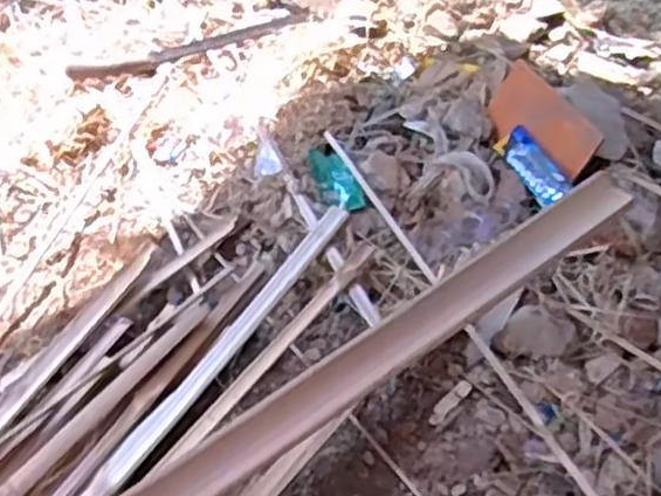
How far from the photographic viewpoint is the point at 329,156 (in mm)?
1166

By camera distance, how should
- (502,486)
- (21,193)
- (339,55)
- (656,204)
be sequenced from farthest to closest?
(339,55) > (21,193) > (656,204) > (502,486)

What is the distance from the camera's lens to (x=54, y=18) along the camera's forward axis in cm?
140.3

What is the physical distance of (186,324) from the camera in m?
0.979

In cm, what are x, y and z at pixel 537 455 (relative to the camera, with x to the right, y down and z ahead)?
(22.0, 22.1, 90.1)

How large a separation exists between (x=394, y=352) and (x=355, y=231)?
670 mm

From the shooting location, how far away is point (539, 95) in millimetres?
1168

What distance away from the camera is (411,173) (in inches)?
44.72

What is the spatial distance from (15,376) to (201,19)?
2.332 ft

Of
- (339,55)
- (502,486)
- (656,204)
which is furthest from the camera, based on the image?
(339,55)

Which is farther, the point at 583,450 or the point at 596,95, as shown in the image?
the point at 596,95

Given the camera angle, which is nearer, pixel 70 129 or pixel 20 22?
pixel 70 129

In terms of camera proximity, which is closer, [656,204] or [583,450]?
[583,450]

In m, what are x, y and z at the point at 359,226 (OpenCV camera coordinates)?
(0.038, -0.028, 1.097)

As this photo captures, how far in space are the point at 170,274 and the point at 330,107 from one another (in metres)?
0.344

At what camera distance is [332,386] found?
16.19 inches

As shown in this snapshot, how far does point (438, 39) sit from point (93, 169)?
1.994ft

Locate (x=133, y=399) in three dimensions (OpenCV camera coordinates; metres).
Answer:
(-0.217, 0.168, 0.927)

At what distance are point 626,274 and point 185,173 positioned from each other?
0.606 metres

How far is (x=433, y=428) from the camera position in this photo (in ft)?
3.064

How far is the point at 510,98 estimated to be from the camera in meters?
1.204

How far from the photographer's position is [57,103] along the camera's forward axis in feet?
4.156

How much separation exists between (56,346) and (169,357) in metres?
0.144
